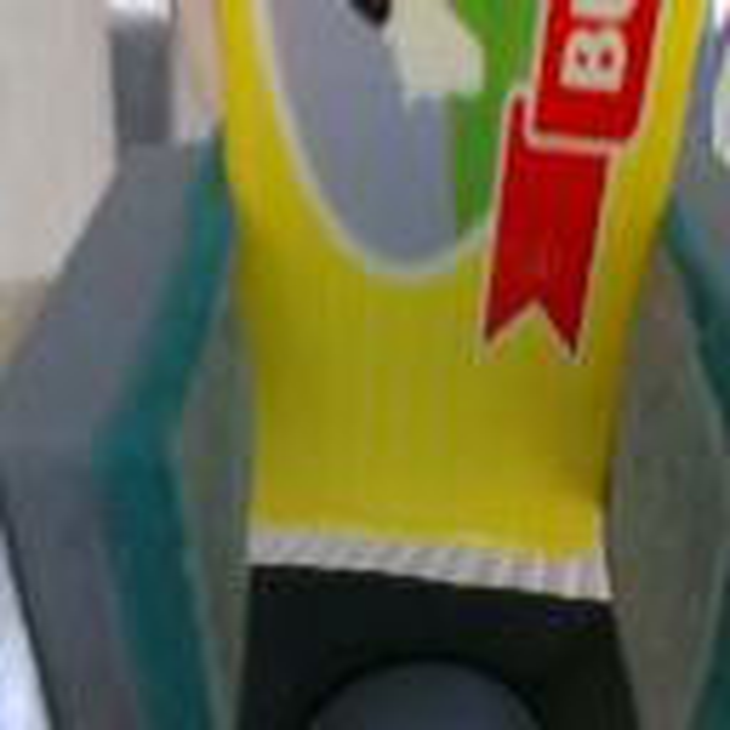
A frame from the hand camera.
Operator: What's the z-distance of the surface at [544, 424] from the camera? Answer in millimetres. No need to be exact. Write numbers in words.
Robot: eighty-two millimetres
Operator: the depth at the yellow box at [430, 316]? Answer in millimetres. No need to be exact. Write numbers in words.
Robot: seventy-seven millimetres
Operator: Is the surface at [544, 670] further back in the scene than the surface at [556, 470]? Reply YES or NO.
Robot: YES
